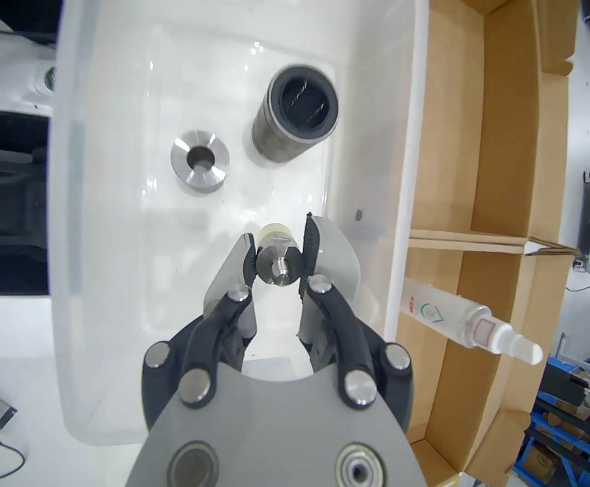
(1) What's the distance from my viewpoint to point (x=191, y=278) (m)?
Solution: 0.204
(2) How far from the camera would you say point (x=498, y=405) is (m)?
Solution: 0.359
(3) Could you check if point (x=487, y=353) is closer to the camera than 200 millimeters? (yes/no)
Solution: no
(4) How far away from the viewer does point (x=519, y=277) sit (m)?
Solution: 0.234
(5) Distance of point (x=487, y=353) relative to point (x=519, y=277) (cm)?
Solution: 10.5
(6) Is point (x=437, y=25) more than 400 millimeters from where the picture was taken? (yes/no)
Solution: no
